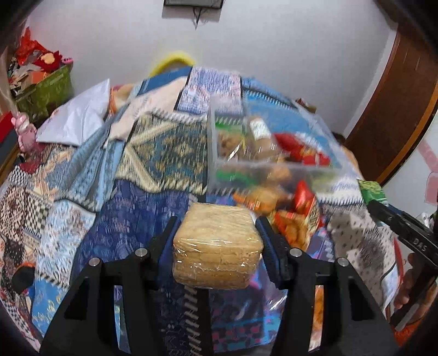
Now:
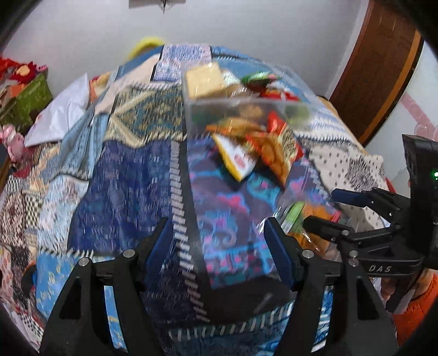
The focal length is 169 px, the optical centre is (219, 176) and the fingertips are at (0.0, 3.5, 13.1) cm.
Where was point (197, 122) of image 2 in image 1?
[221, 180]
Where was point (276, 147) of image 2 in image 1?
[301, 230]
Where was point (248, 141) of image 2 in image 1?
[272, 214]
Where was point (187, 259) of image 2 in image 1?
[195, 326]
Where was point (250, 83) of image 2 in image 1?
[283, 141]
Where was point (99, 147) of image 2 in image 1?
[110, 180]
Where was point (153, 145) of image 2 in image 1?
[170, 196]
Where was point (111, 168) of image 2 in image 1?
[121, 218]
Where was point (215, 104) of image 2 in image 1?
[243, 166]
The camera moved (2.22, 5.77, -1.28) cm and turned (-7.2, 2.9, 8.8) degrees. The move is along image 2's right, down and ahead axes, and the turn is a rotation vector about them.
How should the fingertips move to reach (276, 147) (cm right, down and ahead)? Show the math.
Match in image 1: (301, 230)
Lens distortion: too large to triangulate
Depth by eye: about 18.9 cm
Right of the camera: about 6.7 cm
Down from the camera: about -3.5 cm
Offset = (right, down, depth) - fingertips = (6.7, -3.5, 18.9) - (0.0, 3.5, 13.1) = (6.7, -7.0, 5.8) cm
Between the fingers? no
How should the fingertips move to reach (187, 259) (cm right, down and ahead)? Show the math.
Match in image 1: (195, 326)
Lens distortion: too large to triangulate
Depth by eye: about 15.0 cm
Right of the camera: about -3.1 cm
Down from the camera: about 8.1 cm
Offset = (right, down, depth) - fingertips = (-3.1, 8.1, 15.0) - (0.0, 3.5, 13.1) = (-3.1, 4.6, 1.9) cm
Between the fingers? no
